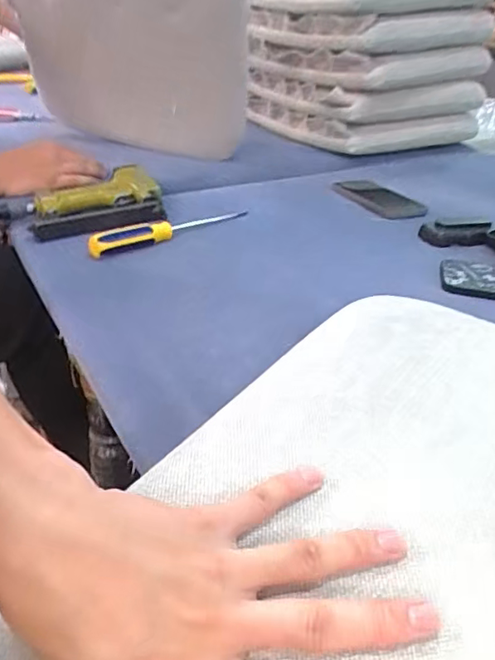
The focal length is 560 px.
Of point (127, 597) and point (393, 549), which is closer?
point (127, 597)

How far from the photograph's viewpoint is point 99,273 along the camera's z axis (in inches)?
25.70

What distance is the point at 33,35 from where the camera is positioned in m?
1.121

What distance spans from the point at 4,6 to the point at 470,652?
6.702 feet

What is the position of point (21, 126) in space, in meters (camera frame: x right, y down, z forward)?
(-0.501, -0.452, 1.250)

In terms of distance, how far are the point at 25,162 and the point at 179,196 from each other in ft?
0.793

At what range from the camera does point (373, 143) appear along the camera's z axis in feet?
3.536

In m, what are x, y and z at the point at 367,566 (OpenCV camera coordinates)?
(0.059, 0.116, 0.276)

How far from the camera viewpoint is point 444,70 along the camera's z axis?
1.071m

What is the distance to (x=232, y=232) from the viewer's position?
780 millimetres

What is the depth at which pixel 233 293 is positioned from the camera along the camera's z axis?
628 mm

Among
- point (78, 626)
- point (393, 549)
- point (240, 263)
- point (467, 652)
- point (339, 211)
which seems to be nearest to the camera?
point (78, 626)

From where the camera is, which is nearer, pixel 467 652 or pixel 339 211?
pixel 467 652

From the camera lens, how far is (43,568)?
0.728 feet

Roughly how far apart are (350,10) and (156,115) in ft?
1.614

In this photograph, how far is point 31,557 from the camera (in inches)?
8.79

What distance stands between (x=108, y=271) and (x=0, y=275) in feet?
0.915

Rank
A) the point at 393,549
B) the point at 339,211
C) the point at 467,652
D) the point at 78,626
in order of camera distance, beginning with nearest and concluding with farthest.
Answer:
the point at 78,626 → the point at 467,652 → the point at 393,549 → the point at 339,211

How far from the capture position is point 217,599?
0.806 ft

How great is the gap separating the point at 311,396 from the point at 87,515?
0.185m

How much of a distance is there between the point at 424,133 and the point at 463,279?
56.7 cm

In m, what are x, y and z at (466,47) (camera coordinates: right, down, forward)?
(0.414, -0.534, 1.082)

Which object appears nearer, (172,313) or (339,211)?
(172,313)
